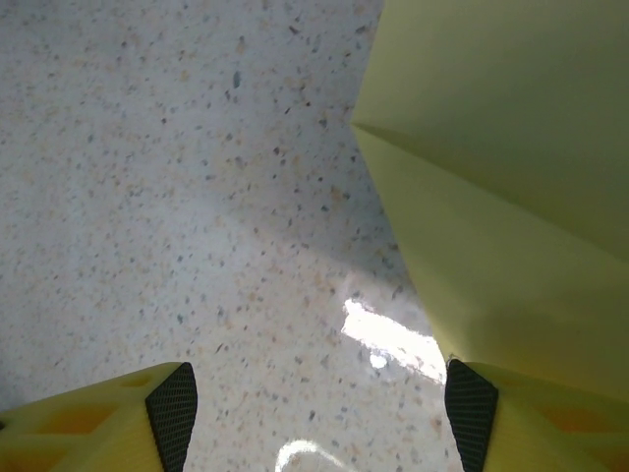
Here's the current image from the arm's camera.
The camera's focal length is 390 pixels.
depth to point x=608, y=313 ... 3.5 inches.
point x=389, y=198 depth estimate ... 4.5 inches.
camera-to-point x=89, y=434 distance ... 2.4 inches.
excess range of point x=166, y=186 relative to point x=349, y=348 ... 1.3 inches.
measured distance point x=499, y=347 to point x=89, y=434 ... 3.8 inches.
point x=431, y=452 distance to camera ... 4.8 inches.
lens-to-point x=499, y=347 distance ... 4.1 inches.
